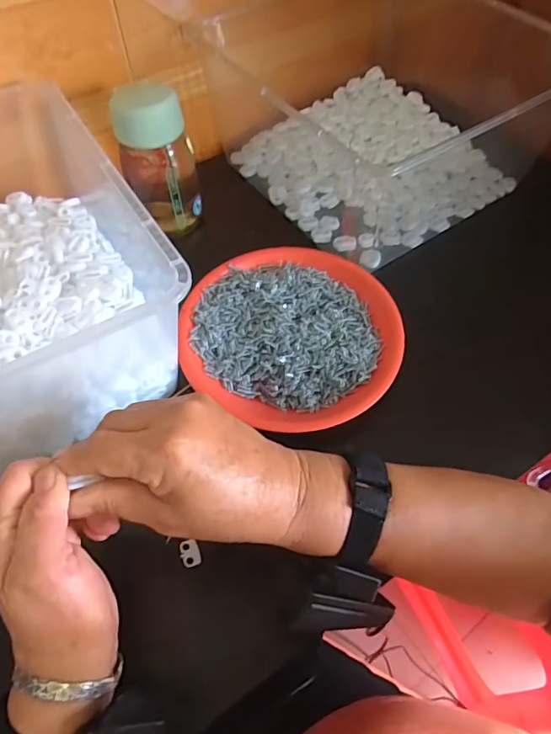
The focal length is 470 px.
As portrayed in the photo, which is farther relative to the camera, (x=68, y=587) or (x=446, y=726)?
(x=446, y=726)

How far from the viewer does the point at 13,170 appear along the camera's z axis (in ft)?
1.56

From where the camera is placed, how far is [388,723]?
1.164 ft

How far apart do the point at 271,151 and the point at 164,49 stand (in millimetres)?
156

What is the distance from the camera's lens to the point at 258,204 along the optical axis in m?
0.54

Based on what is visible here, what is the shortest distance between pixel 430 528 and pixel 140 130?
0.41 meters

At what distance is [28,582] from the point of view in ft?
0.73

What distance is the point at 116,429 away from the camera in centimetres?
25.4

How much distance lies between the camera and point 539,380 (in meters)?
0.69

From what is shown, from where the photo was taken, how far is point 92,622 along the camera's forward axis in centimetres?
23.9

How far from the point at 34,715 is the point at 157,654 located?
132 millimetres

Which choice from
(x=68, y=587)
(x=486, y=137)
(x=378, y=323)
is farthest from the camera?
(x=486, y=137)

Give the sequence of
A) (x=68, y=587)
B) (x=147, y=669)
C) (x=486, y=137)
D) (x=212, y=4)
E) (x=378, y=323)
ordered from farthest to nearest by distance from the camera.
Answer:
1. (x=486, y=137)
2. (x=212, y=4)
3. (x=378, y=323)
4. (x=147, y=669)
5. (x=68, y=587)

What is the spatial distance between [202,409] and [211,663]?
0.751 feet

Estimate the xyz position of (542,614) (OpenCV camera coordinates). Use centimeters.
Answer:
(16.3, 15.1, 28.8)

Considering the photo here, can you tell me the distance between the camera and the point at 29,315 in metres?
0.35

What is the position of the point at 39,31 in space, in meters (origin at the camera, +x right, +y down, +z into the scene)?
(-0.205, -0.292, 0.410)

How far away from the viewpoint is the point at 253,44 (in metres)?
0.54

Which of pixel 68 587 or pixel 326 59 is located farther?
pixel 326 59

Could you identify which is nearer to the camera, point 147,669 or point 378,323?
point 147,669

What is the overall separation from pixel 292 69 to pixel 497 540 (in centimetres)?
57.6

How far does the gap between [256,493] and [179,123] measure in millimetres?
351

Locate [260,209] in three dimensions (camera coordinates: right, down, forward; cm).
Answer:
(-1.7, -18.0, 53.8)
